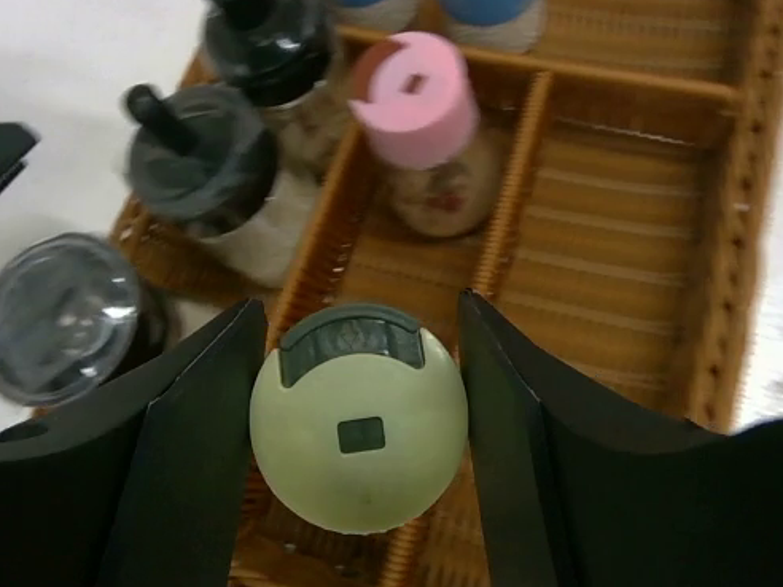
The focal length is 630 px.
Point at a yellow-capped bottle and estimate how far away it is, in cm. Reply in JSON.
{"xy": [360, 420], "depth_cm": 12.4}
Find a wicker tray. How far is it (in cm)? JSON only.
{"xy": [763, 81], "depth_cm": 27.4}
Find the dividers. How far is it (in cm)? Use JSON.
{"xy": [514, 185], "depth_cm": 29.0}
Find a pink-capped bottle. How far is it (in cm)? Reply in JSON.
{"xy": [420, 105], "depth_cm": 24.5}
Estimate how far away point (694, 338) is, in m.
0.262
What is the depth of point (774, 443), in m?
0.034
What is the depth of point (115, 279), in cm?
22.2
